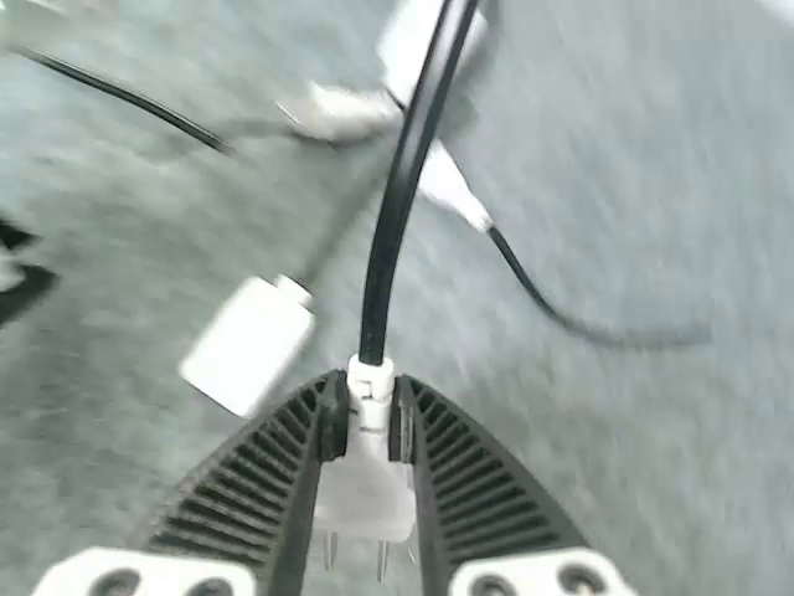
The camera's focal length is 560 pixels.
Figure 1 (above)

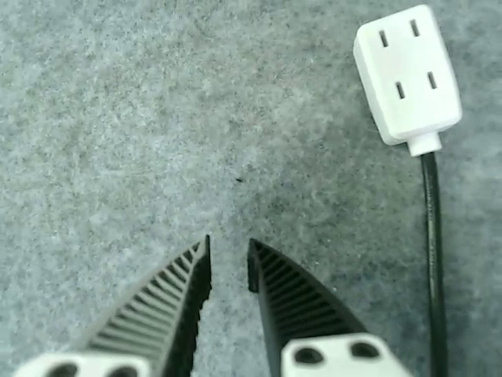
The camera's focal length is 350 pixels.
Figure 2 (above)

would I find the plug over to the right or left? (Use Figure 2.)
right
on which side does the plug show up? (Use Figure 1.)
left
